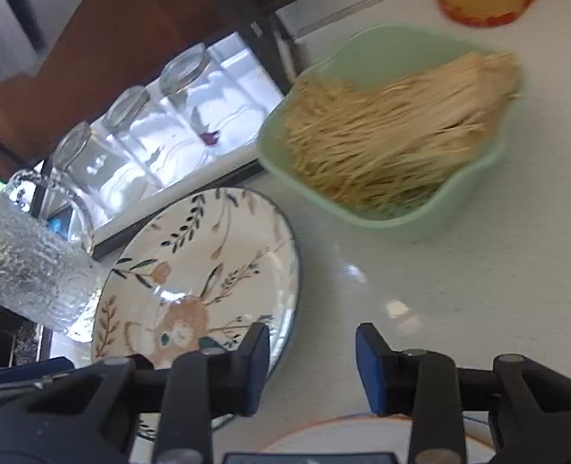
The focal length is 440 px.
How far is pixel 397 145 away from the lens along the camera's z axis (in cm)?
20.9

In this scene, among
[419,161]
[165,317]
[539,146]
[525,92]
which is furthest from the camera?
[165,317]

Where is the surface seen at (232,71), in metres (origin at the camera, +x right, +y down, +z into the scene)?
(-0.045, -0.135, 0.351)

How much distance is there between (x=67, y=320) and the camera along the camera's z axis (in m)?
0.336

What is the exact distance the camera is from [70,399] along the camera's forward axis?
0.073 m

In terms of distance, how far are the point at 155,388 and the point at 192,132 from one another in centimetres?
31.3

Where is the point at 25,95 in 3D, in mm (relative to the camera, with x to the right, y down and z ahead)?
(-246, -126, 347)

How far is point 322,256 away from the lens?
0.281 meters

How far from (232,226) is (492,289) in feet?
0.615

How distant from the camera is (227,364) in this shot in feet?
0.297

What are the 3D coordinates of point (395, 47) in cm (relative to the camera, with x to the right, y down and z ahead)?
(7.3, -12.4, 27.0)

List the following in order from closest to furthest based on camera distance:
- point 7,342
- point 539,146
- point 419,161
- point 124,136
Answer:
point 419,161, point 539,146, point 124,136, point 7,342

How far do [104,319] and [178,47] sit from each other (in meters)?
0.232

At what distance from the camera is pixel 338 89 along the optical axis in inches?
10.97

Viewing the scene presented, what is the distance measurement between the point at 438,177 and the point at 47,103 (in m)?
0.352

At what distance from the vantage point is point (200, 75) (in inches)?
12.96

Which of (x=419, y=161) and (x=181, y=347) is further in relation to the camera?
(x=181, y=347)

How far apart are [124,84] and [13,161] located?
0.150 meters

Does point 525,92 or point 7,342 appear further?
point 7,342

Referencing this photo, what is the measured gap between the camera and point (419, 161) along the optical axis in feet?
0.661

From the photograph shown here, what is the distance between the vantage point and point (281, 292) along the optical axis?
268 mm

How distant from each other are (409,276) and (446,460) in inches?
7.71

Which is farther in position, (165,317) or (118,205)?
(118,205)
